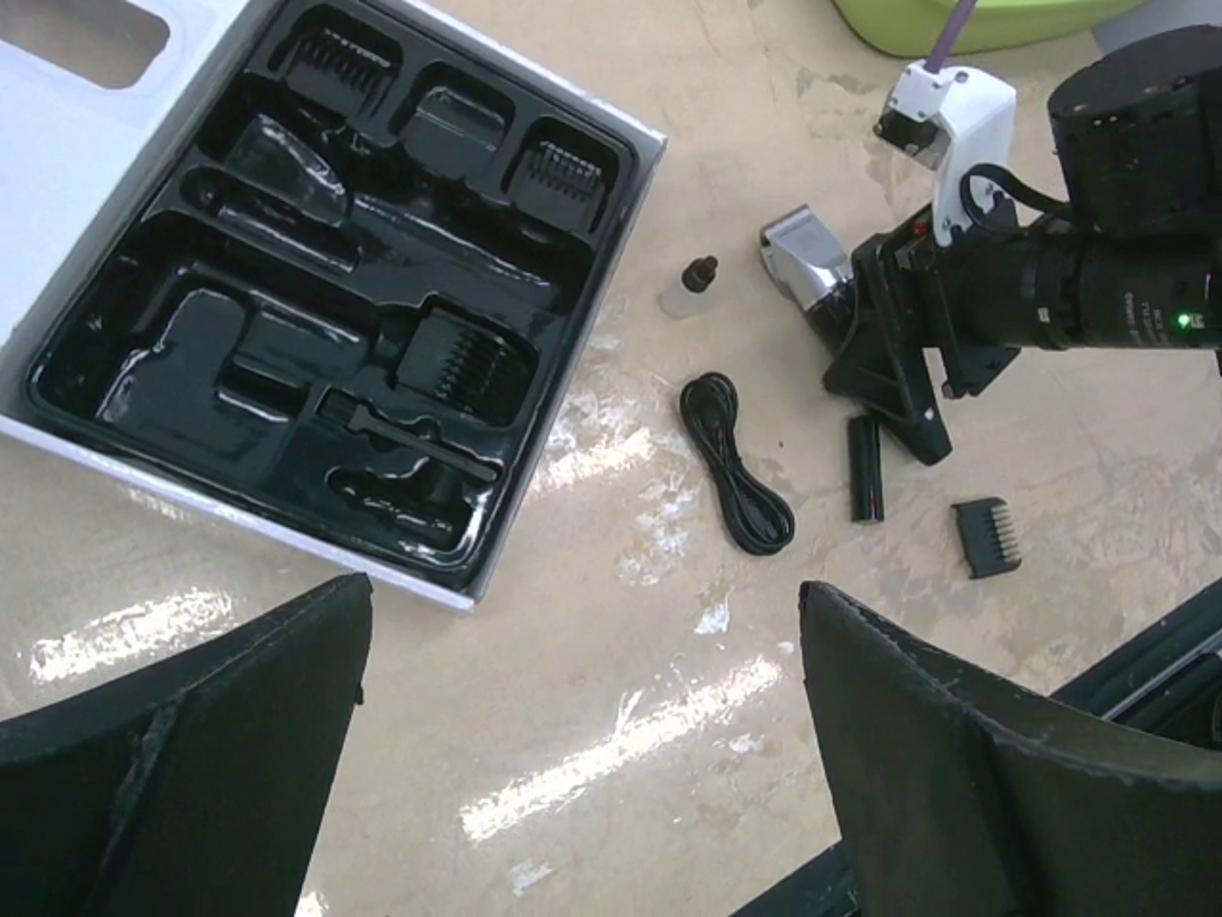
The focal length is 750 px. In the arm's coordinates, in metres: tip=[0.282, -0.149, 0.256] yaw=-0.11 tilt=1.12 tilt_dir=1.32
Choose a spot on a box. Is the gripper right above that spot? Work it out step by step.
Box: pixel (312, 276)
Going straight down, the gripper lands at: (461, 631)
Error right in the image ≈ -0.082 m
Error up in the image ≈ 0.158 m
Image right, in the arm's axes = (cos(yaw), sin(yaw)) = (cos(-0.11), sin(-0.11)) = (0.994, -0.110)
Image up, in the arm's axes = (-sin(yaw), cos(yaw)) = (0.110, 0.994)
Move = error right × image right + error up × image up = -0.082 × (0.994, -0.110) + 0.158 × (0.110, 0.994) = (-0.064, 0.166) m
Target = tip + move = (0.282, -0.149) + (-0.064, 0.166) = (0.218, 0.017) m
Length of the move = √((-0.064)² + 0.166²) = 0.178 m
Lined up (within 0.02 m)? 0.178 ≥ 0.02, so no
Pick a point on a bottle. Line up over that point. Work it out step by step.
Bottle: pixel (684, 297)
Going straight down, the gripper lands at: (461, 631)
Error right in the image ≈ 0.113 m
Error up in the image ≈ 0.190 m
Image right, in the arm's axes = (cos(yaw), sin(yaw)) = (cos(-0.11), sin(-0.11)) = (0.994, -0.110)
Image up, in the arm's axes = (-sin(yaw), cos(yaw)) = (0.110, 0.994)
Move = error right × image right + error up × image up = 0.113 × (0.994, -0.110) + 0.190 × (0.110, 0.994) = (0.133, 0.176) m
Target = tip + move = (0.282, -0.149) + (0.133, 0.176) = (0.415, 0.027) m
Length of the move = √(0.133² + 0.176²) = 0.221 m
Lined up to begin with (within 0.02 m)? 0.221 ≥ 0.02, so no
